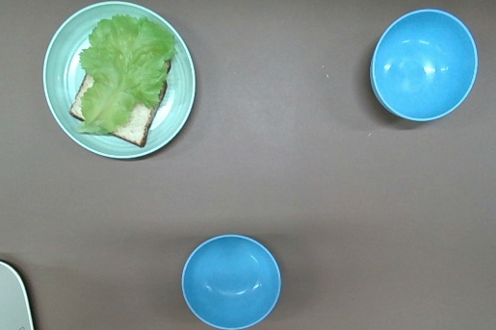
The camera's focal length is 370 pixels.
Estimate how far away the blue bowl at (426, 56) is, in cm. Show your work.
Physical size ≈ 13.6 cm
Edges: (424, 10), (424, 120)
Apparent size = 120 − 10 = 110 px
Distance = focal length × physical size ÷ apparent size = 370 × 13.6 ÷ 110 = 45.7 cm
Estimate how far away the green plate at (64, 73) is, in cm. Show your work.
Physical size ≈ 20.1 cm
Edges: (43, 79), (195, 79)
Apparent size = 195 − 43 = 152 px
Distance = focal length × physical size ÷ apparent size = 370 × 20.1 ÷ 152 = 48.9 cm
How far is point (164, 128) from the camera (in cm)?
51.6
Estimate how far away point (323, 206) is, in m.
0.544
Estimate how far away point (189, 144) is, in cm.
52.8
